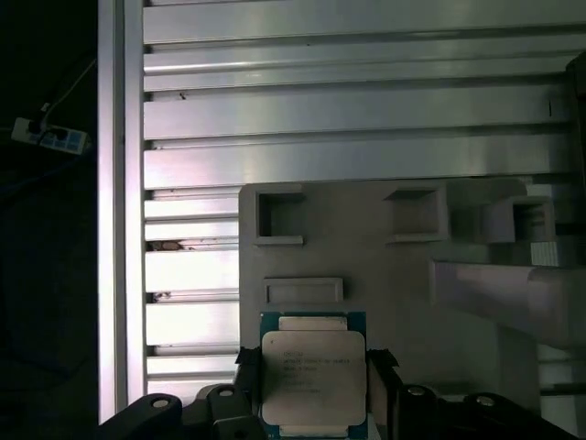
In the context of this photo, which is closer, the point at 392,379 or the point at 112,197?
the point at 392,379

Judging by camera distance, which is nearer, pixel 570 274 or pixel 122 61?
pixel 570 274

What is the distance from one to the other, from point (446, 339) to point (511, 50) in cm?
23.2

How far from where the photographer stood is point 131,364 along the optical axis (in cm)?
27.3

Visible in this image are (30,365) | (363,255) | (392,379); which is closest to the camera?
(392,379)

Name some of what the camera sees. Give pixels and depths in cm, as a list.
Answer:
- cpu (313,390): 14.2 cm
- gray tray (385,276): 26.7 cm

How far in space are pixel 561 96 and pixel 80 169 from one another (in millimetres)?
1211

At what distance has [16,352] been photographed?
42.70 inches

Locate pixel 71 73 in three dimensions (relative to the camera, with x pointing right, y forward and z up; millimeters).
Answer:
(-714, 1157, 486)

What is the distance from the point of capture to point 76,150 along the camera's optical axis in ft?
3.658

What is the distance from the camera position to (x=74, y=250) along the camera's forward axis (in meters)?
1.100

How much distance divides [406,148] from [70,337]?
1.181 metres

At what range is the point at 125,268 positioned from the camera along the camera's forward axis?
0.915ft

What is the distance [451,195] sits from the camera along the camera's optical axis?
0.272 meters

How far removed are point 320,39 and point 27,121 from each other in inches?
47.52

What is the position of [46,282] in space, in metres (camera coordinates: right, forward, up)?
(-0.753, 1.094, -0.178)

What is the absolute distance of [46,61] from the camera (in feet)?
3.819

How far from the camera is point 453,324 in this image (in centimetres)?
26.5
